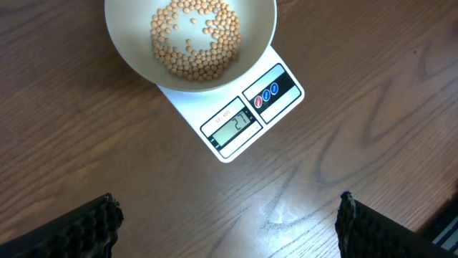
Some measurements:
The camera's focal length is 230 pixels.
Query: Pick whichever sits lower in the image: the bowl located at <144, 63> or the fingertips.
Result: The fingertips.
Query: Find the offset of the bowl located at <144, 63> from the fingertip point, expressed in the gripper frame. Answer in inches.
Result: Left by 3.6 inches, up by 1.0 inches, forward by 7.1 inches.
